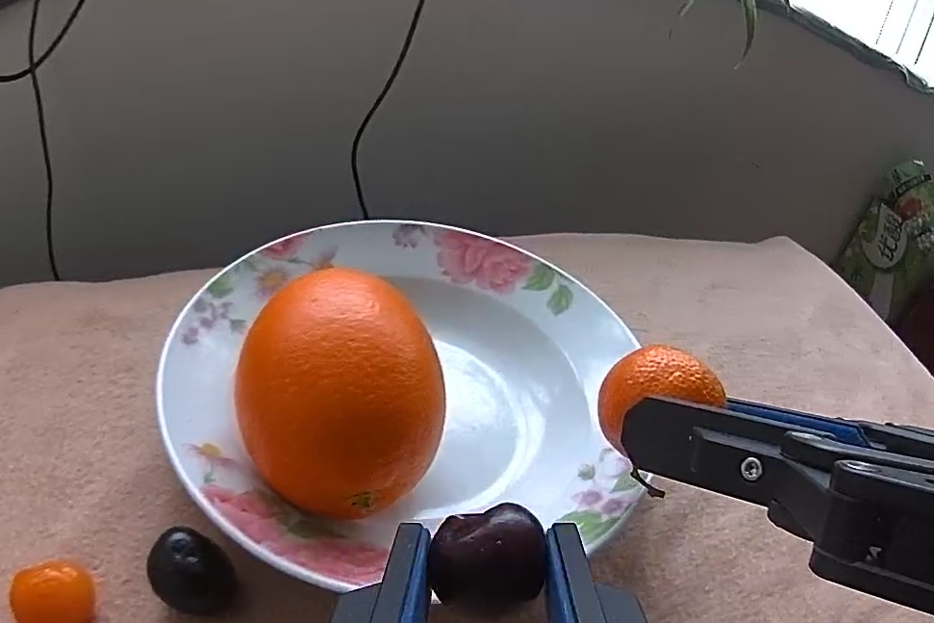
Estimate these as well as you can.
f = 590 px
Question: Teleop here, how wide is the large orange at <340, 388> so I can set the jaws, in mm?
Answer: around 61 mm

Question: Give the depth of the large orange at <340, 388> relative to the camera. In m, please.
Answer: around 0.149 m

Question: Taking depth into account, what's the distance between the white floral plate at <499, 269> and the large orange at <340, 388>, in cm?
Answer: around 13.0 cm

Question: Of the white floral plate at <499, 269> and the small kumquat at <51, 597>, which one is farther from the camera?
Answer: the white floral plate

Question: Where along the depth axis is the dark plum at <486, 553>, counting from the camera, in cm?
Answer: around 10.8 cm

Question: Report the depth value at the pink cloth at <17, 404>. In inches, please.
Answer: around 7.2 in

